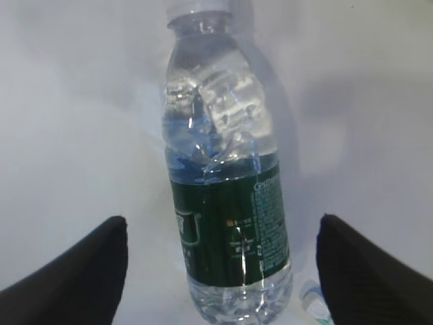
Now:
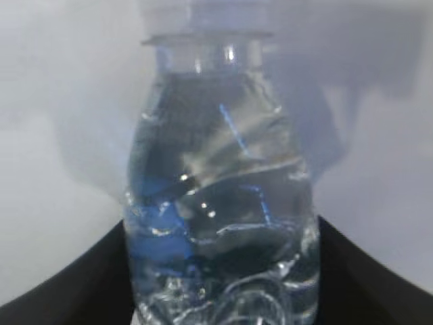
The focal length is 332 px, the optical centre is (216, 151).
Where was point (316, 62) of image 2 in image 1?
[247, 47]
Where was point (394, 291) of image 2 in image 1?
on the gripper
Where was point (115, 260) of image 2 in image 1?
on the gripper
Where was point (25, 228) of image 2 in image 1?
[73, 167]
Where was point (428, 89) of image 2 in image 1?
[316, 59]
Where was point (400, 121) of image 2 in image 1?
[303, 80]
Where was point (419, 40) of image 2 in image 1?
[304, 31]
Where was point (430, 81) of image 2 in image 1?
[316, 54]
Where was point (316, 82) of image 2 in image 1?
[249, 59]
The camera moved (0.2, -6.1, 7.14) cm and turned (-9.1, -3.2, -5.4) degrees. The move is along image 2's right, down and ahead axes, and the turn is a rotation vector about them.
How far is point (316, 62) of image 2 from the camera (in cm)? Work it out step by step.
Same point in image 1: (247, 47)
Lens distortion: small
With the camera's turn undone = (247, 47) rotated by (9.1, 3.2, 5.4) degrees = (282, -11)
Parallax in y = -11 - 62 = -73 px
Pixels from centre = -11 - 151 = -162 px
Depth = (focal length * move down - pixels from centre * move ahead) / parallax = (332 * (-6.1) - (-162) * 7.14) / (-73) = (-2025.2 - (-1156.68)) / (-73) = -868.52 / (-73) = 11.9 cm
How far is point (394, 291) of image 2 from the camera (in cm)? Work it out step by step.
Same point in image 1: it moves with the camera, so can't triangulate
Depth ≈ 7.3 cm
